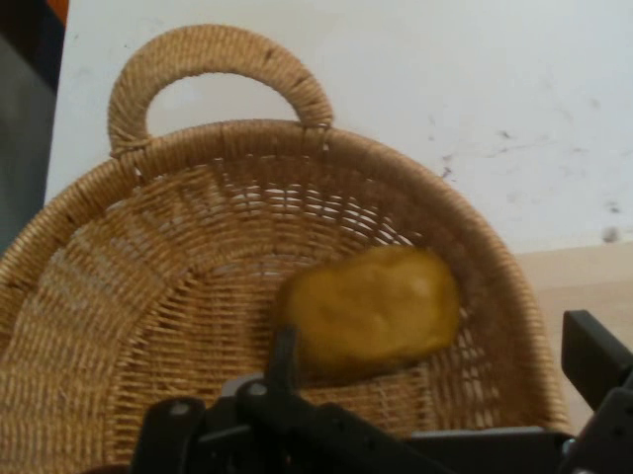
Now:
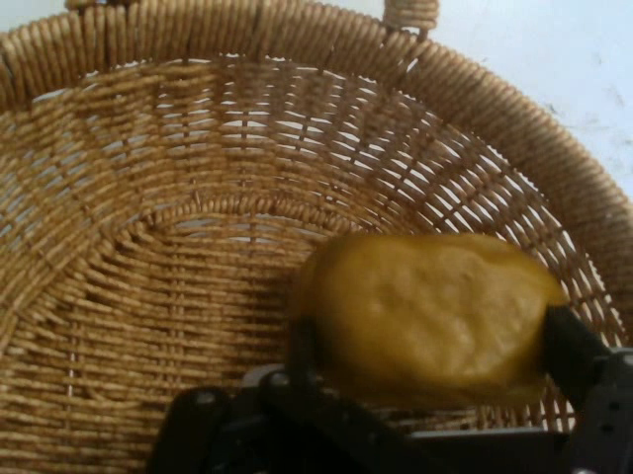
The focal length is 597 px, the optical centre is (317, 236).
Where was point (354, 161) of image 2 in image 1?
[323, 208]
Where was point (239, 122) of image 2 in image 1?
[242, 195]
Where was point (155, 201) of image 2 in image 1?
[196, 257]
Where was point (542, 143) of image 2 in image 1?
[417, 184]
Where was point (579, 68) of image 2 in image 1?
[529, 93]
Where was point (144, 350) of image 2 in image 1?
[198, 355]
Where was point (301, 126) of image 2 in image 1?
[282, 191]
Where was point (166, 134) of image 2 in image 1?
[196, 212]
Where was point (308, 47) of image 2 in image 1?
[258, 147]
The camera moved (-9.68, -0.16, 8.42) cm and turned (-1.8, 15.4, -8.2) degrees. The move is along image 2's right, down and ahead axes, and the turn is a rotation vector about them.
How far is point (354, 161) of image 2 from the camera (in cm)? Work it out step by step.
Same point in image 1: (323, 208)
Lens distortion: small
Corrected for the turn = (323, 208) rotated by (1.8, -15.4, 8.2) degrees = (165, 177)
Disparity in x = 165 - 354 = -189 px
Pixels from centre = 165 - 317 = -152 px
Depth = (focal length * move right - pixels from centre * move ahead) / disparity = (597 * (-9.68) - (-152) * 8.42) / (-189) = (-5778.96 - (-1279.84)) / (-189) = -4499.12 / (-189) = 23.8 cm
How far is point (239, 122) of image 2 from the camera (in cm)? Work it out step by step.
Same point in image 1: (242, 195)
Lens distortion: small
Corrected for the turn = (242, 195) rotated by (1.8, -15.4, 8.2) degrees = (78, 149)
Disparity in x = 78 - 239 = -161 px
Pixels from centre = 78 - 317 = -239 px
Depth = (focal length * move right - pixels from centre * move ahead) / disparity = (597 * (-9.68) - (-239) * 8.42) / (-161) = (-5778.96 - (-2012.38)) / (-161) = -3766.58 / (-161) = 23.4 cm
